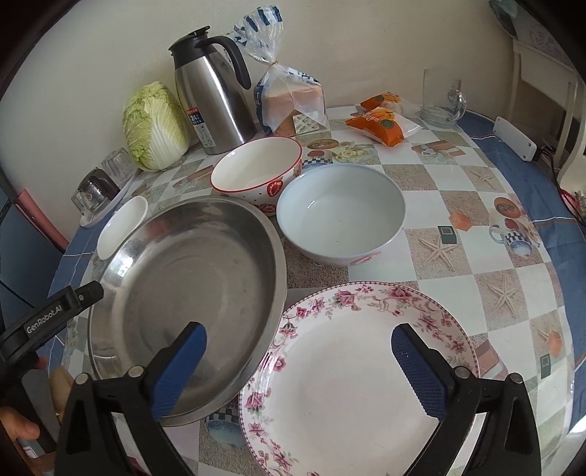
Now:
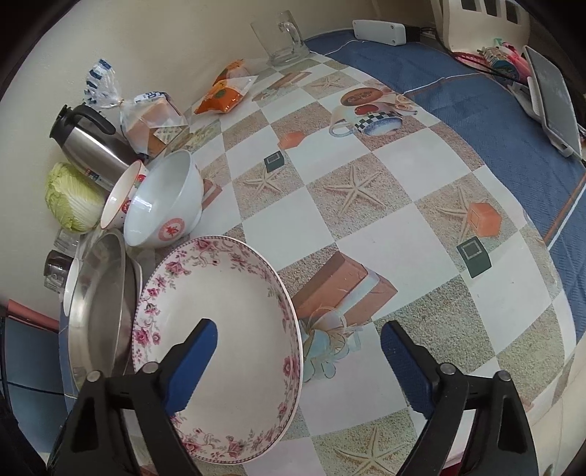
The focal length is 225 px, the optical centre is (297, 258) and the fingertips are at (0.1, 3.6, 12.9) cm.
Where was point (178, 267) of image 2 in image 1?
[349, 299]
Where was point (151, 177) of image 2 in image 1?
[322, 173]
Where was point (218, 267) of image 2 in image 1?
[397, 318]
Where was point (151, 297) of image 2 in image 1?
[295, 317]
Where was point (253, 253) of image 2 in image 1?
[457, 326]
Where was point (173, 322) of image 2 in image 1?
[305, 352]
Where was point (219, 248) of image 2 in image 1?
[415, 305]
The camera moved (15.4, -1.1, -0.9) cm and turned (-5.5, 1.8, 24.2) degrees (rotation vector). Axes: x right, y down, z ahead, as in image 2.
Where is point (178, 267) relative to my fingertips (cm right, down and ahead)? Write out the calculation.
Match in image 1: (349, 299)
Lens distortion: too large to triangulate
Estimated depth ≈ 19.0 cm
Right of the camera ≈ -11.1 cm
Down from the camera ≈ 0.9 cm
From the fingertips = (right, down, depth) - fingertips = (-11.1, 0.9, 19.0) - (0.1, 3.6, 12.9) = (-11.2, -2.7, 6.1) cm
Is that point where the fingertips would close? no
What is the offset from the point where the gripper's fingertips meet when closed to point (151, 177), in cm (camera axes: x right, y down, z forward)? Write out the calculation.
Match in image 1: (322, 173)
Lens distortion: too large to triangulate
Estimated depth ≈ 22.0 cm
Right of the camera ≈ -17.8 cm
Down from the camera ≈ -9.9 cm
From the fingertips = (right, down, depth) - fingertips = (-17.8, -9.9, 22.0) - (0.1, 3.6, 12.9) = (-17.9, -13.5, 9.1) cm
Is that point where the fingertips would close? no
